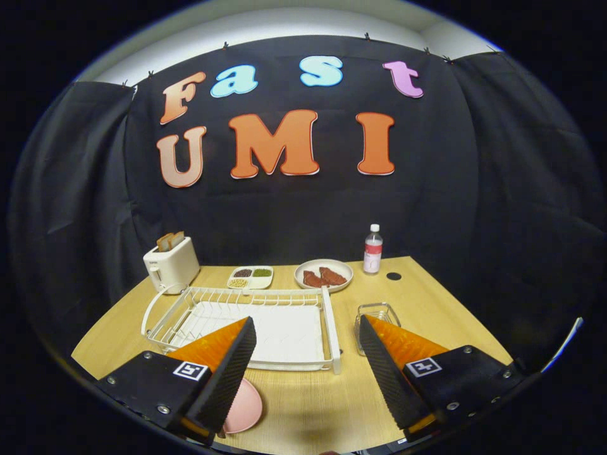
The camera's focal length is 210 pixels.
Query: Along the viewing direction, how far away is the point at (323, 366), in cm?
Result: around 30.2 centimetres
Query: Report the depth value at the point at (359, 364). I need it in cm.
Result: around 30.2 centimetres
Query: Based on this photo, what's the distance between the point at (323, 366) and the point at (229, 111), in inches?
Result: around 39.0 inches
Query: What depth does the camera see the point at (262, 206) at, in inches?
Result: around 31.7 inches
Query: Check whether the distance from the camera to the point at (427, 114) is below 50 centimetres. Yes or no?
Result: no
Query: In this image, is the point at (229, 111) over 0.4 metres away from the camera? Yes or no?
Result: yes
